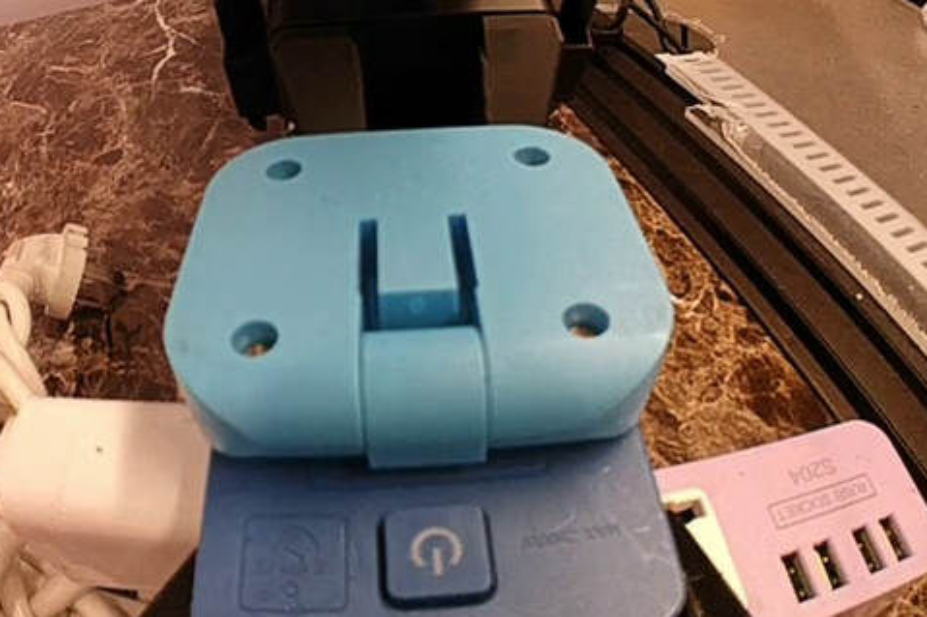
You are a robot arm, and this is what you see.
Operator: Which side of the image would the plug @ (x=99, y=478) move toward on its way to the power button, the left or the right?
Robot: Right
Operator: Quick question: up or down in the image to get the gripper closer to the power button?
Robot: Up
